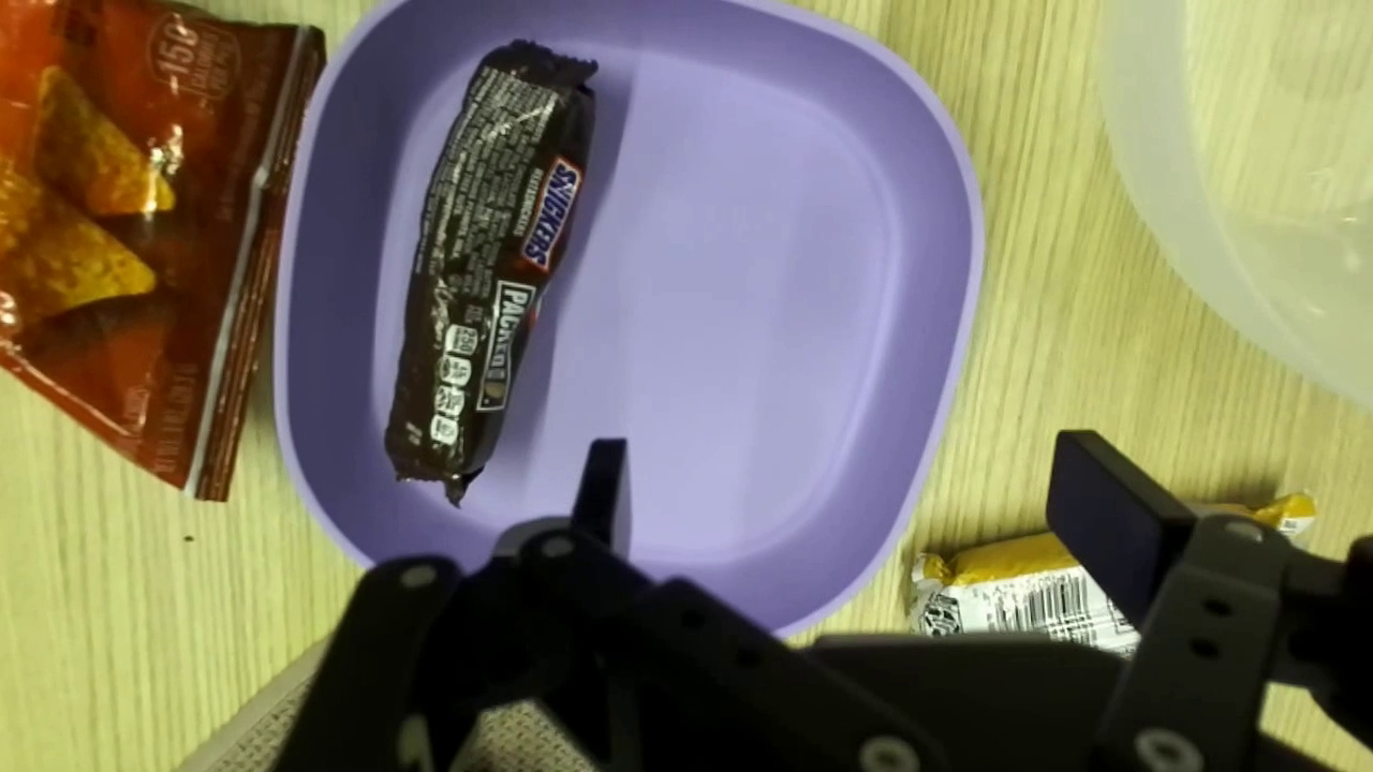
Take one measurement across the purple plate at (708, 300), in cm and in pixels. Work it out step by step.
Physical span ~ 18.4 cm
Edges: (285, 234), (964, 349)
Span in the image = sqrt((964 - 285)**2 + (349 - 234)**2) = 689 px
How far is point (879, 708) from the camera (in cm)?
7.4
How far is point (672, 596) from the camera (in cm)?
9.4
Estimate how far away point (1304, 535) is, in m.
0.267
